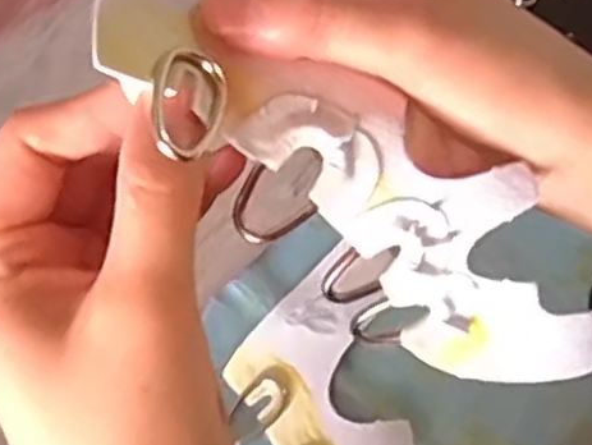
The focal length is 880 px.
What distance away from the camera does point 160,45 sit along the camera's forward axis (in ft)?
0.697

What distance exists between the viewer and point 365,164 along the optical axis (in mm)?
226

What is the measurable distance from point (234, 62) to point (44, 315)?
0.253 ft

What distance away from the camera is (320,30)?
218 millimetres

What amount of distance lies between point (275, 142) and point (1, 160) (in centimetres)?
6.7

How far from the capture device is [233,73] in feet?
0.736

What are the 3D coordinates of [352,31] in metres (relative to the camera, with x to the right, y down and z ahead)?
(0.014, -0.048, 0.218)

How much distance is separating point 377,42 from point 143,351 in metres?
0.094

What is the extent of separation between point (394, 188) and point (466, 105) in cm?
3.0

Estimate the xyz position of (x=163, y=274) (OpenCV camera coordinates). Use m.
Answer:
(-0.030, 0.011, 0.204)

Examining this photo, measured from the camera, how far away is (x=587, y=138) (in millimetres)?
242

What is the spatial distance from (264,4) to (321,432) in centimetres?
23.3

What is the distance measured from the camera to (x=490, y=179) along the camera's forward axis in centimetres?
24.1

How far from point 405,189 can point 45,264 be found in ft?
0.303

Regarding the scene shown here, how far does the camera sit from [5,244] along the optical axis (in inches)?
8.55

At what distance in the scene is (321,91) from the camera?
0.229 m

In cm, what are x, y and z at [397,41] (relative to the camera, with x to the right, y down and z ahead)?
(2.6, -4.6, 22.2)

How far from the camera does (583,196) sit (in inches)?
10.51
